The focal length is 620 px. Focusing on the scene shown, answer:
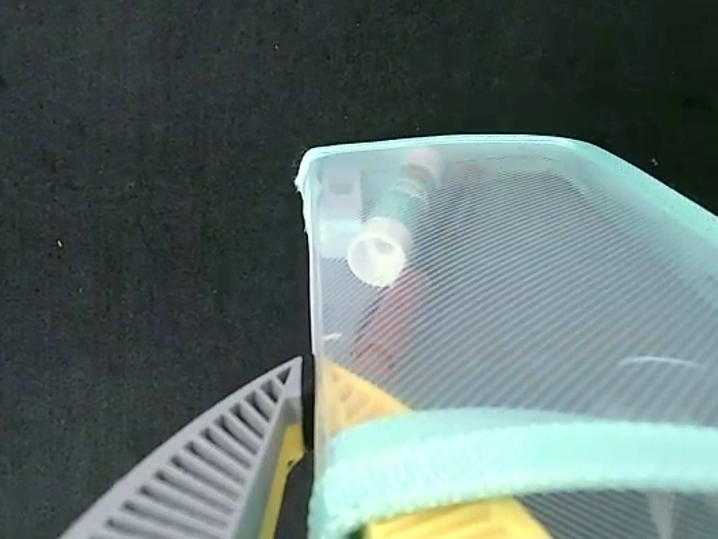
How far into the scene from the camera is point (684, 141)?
0.909ft

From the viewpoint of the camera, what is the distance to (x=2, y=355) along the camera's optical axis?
0.880ft

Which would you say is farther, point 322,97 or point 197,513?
point 322,97

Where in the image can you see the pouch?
(534, 329)

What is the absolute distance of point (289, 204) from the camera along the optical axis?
27.0cm

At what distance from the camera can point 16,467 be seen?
26.9cm

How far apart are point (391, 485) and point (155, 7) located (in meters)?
0.247

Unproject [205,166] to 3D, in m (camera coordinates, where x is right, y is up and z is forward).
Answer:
(-0.067, 0.045, 0.269)

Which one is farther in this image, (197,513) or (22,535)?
(22,535)

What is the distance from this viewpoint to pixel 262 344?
10.73 inches

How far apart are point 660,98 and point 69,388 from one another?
288mm

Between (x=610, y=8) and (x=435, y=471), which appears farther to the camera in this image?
(x=610, y=8)

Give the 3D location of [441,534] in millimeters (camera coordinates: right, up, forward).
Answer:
(11, -35, 82)

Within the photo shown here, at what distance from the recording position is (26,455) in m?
0.269

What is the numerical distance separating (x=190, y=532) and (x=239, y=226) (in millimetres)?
196

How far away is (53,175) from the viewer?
26.7 cm

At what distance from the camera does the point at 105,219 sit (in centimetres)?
26.8

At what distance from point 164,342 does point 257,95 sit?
4.55 inches

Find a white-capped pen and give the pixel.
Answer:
(383,238)
